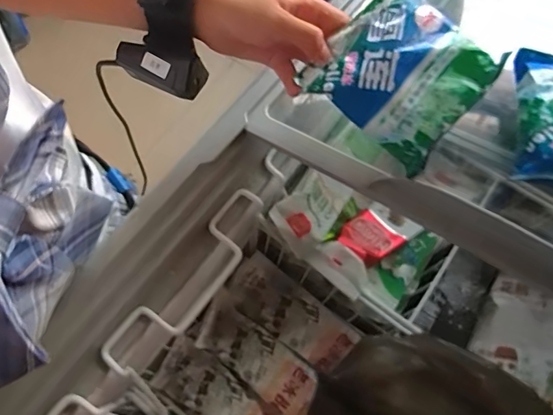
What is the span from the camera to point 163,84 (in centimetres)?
33.6

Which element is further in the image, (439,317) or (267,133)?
(439,317)

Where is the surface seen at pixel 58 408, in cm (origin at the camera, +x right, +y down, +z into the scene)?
(-16.6, 15.3, 32.3)

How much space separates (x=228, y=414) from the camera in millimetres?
482

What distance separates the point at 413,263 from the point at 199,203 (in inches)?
10.81

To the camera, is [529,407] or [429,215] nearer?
[429,215]

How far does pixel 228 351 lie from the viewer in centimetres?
50.7

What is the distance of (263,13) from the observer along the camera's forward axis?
309mm

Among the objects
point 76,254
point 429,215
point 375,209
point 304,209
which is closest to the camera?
point 76,254

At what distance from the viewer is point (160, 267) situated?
0.373 meters

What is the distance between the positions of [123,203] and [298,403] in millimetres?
310

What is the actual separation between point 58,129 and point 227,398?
14.44 inches

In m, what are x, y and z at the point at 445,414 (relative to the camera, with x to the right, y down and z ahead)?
(0.124, 0.155, 0.355)

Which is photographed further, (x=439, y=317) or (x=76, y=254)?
(x=439, y=317)

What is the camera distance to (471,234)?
328 mm

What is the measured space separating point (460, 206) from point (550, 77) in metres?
0.124

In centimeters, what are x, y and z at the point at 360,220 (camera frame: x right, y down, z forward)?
(9.0, 1.4, 51.1)

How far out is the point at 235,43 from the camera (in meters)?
0.335

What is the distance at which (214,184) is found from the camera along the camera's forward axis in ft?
1.251

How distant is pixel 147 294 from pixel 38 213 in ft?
0.498

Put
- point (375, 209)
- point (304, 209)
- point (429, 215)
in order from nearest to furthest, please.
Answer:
point (429, 215) → point (304, 209) → point (375, 209)

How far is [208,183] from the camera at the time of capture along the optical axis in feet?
1.237

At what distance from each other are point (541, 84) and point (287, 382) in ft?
1.222
